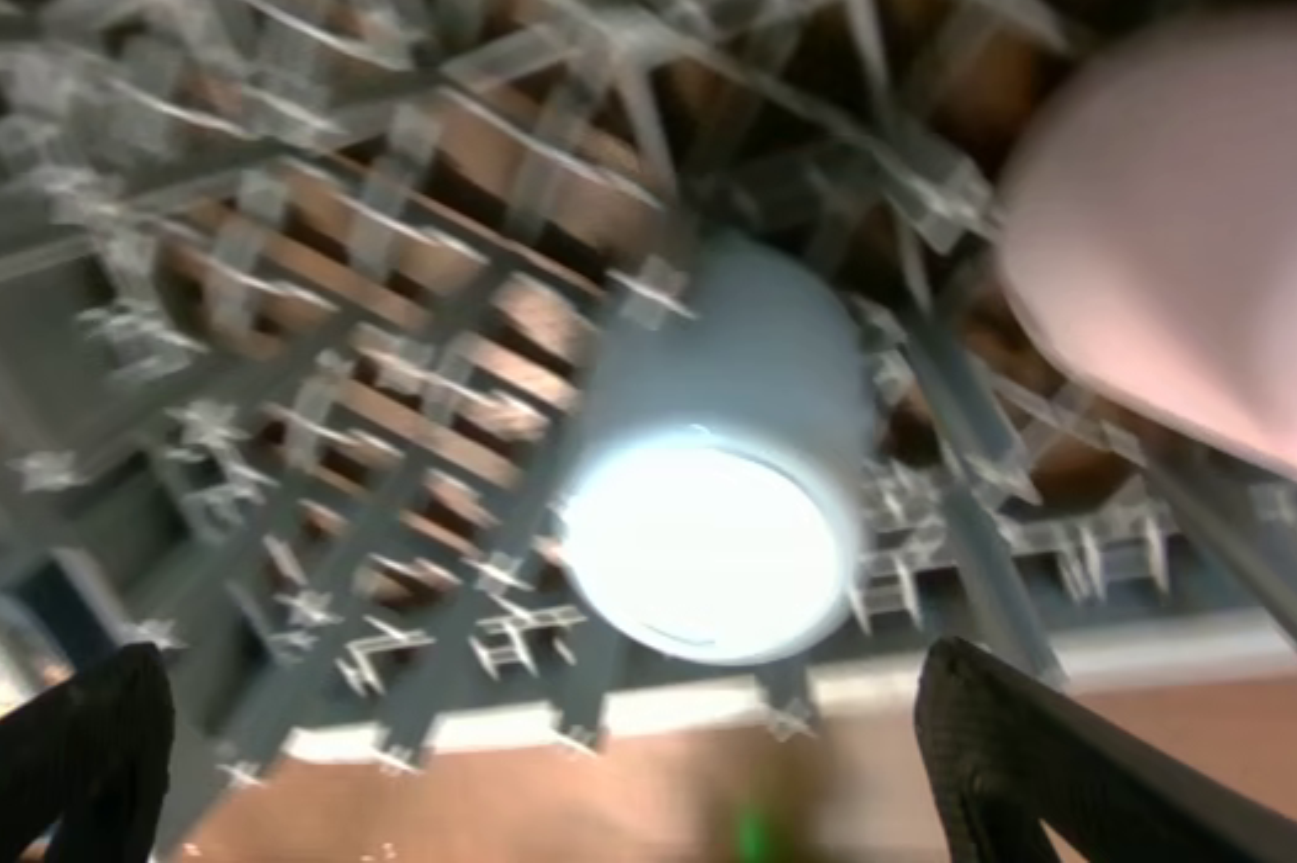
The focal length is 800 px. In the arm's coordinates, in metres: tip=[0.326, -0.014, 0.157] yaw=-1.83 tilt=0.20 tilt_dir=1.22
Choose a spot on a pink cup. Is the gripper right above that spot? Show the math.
Pink cup: pixel (1187, 250)
Spot straight below the gripper: (614, 479)
Error right in the image ≈ 0.083 m
Error up in the image ≈ 0.046 m
Image right, in the arm's axes = (cos(yaw), sin(yaw)) = (cos(-1.83), sin(-1.83)) = (-0.256, -0.967)
Image up, in the arm's axes = (-sin(yaw), cos(yaw)) = (0.967, -0.256)
Move = error right × image right + error up × image up = 0.083 × (-0.256, -0.967) + 0.046 × (0.967, -0.256) = (0.023, -0.092) m
Goal = tip + move = (0.326, -0.014) + (0.023, -0.092) = (0.349, -0.106) m
Length of the move = √(0.023² + (-0.092)²) = 0.095 m
Lined up (within 0.02 m)? 0.095 ≥ 0.02, so no
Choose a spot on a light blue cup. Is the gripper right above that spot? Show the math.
Light blue cup: pixel (718, 504)
Spot straight below the gripper: (614, 479)
Error right in the image ≈ 0.019 m
Error up in the image ≈ -0.003 m
Image right, in the arm's axes = (cos(yaw), sin(yaw)) = (cos(-1.83), sin(-1.83)) = (-0.256, -0.967)
Image up, in the arm's axes = (-sin(yaw), cos(yaw)) = (0.967, -0.256)
Move = error right × image right + error up × image up = 0.019 × (-0.256, -0.967) + (-0.003) × (0.967, -0.256) = (-0.008, -0.018) m
Goal = tip + move = (0.326, -0.014) + (-0.008, -0.018) = (0.318, -0.032) m
Length of the move = √((-0.008)² + (-0.018)²) = 0.01970 m
Lined up (within 0.02 m)? 0.01970 < 0.02, so yes
